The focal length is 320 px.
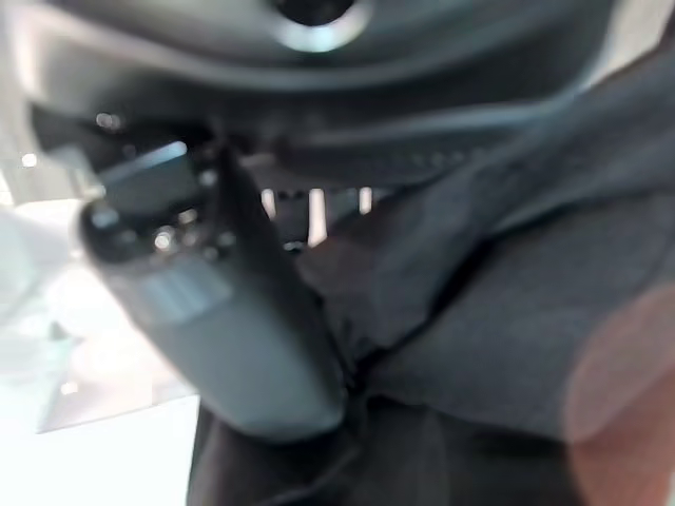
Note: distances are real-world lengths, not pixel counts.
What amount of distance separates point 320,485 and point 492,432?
5.8 cm

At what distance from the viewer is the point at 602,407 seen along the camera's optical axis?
0.10 metres

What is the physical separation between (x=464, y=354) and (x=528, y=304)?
0.120 ft

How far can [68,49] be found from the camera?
0.05m

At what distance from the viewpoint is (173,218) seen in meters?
0.06

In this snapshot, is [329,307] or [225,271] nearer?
[225,271]

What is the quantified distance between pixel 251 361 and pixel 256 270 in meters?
0.02

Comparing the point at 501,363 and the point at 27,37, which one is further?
the point at 501,363

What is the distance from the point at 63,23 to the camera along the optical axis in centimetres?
4.7

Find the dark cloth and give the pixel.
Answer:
[506, 285]

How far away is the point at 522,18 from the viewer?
54 millimetres

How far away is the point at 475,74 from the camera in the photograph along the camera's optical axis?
59 millimetres

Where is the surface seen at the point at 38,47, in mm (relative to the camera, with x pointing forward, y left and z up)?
(48, 46, 33)

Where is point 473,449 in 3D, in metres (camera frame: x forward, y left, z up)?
(0.100, -0.043, -0.058)

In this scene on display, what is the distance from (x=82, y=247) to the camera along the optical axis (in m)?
0.06

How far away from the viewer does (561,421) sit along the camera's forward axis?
103 mm

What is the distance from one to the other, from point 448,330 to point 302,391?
0.182 feet

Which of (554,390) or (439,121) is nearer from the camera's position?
(439,121)
